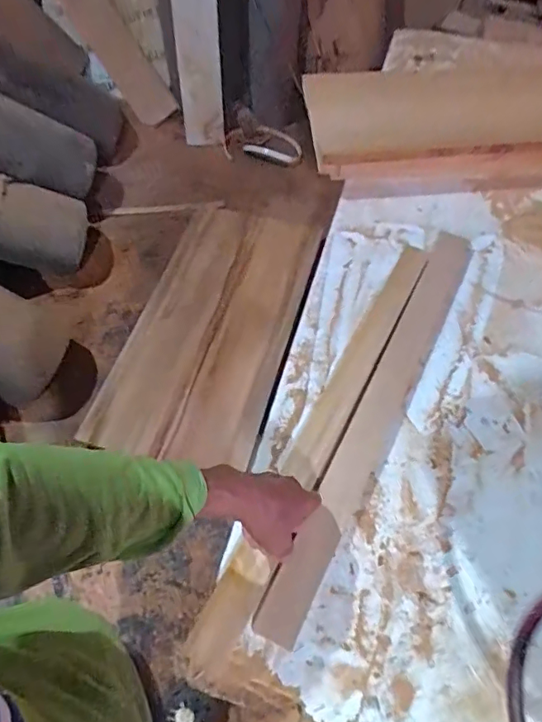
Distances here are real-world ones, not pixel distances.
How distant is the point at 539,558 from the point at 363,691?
0.860 ft

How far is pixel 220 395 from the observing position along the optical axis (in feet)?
5.698

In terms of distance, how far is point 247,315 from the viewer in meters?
1.796

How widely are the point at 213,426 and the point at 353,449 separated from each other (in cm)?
108.0

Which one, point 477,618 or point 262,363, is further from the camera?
point 262,363

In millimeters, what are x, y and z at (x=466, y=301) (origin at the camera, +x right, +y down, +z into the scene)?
(313, -95, 833)

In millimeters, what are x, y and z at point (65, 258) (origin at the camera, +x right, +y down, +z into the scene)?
(-857, -426, 2169)

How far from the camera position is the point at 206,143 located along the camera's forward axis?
2251 mm

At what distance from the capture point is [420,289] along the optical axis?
830mm

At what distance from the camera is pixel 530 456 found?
70.1 cm

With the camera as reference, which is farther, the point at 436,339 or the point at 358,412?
the point at 436,339

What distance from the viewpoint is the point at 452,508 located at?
2.163ft

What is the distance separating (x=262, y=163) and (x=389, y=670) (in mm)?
2069

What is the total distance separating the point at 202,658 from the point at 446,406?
45.0 cm

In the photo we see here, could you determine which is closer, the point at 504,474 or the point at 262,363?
the point at 504,474

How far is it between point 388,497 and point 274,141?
185.6cm

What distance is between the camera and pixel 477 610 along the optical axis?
23.53 inches

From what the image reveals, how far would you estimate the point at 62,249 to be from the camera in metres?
2.121

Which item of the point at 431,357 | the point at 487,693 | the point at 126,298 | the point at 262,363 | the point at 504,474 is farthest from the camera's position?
the point at 126,298

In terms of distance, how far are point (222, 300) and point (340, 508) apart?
48.90 inches

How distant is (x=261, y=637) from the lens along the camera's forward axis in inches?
22.66

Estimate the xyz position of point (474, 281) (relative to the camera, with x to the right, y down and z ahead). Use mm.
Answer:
(334, -131, 854)

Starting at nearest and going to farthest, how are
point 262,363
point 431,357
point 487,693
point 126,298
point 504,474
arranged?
1. point 487,693
2. point 504,474
3. point 431,357
4. point 262,363
5. point 126,298
